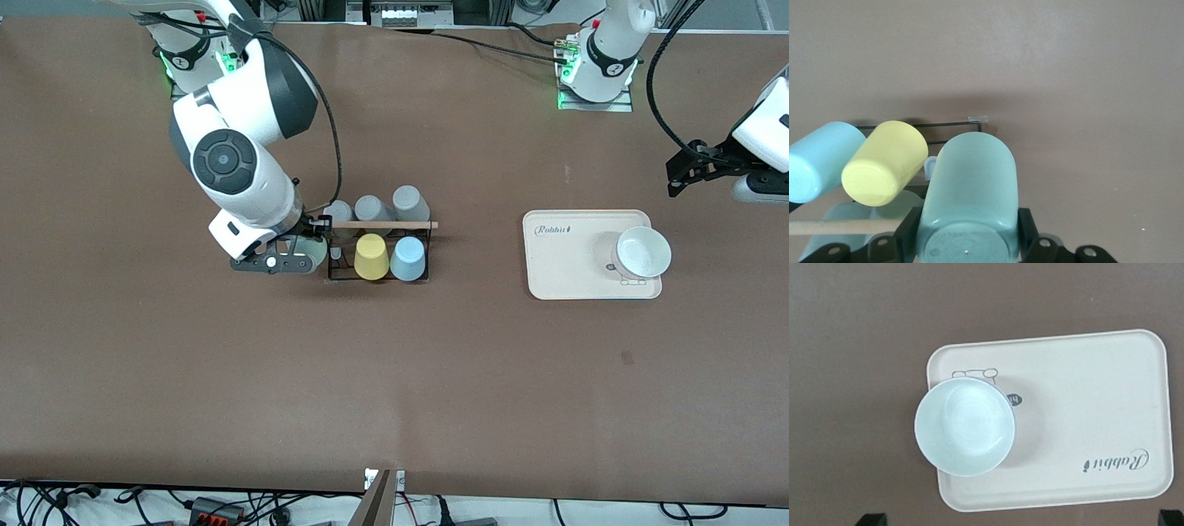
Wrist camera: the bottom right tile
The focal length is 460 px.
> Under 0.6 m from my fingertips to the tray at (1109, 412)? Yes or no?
Yes.
